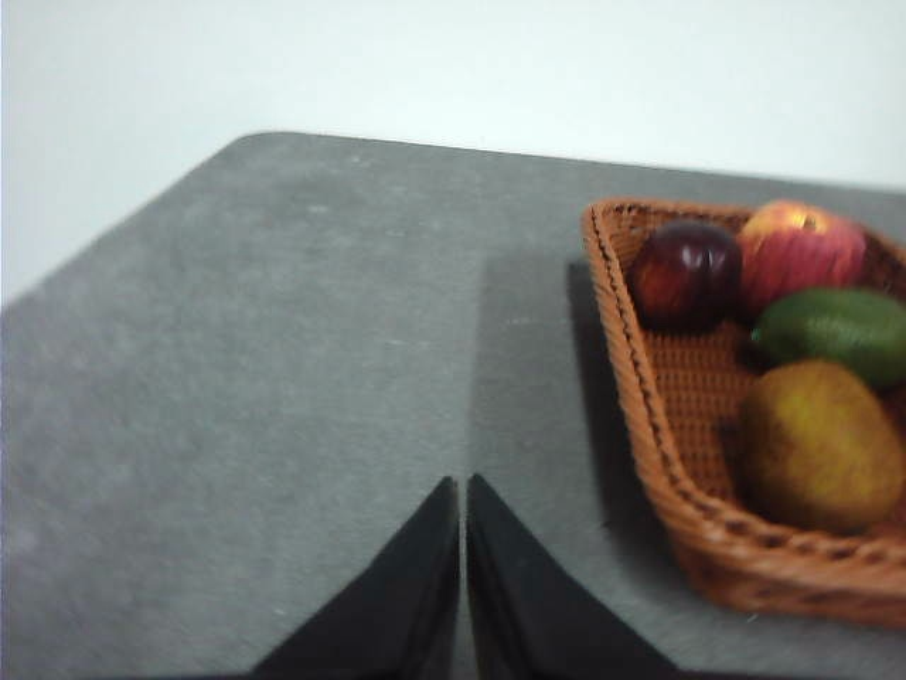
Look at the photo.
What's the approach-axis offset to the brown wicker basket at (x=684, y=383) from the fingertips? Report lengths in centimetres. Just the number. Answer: 21.0
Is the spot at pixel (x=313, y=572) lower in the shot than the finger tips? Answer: yes
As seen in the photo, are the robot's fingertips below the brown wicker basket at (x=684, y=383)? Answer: yes
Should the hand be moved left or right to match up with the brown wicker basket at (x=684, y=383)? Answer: right
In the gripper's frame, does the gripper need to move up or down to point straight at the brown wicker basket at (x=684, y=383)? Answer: down
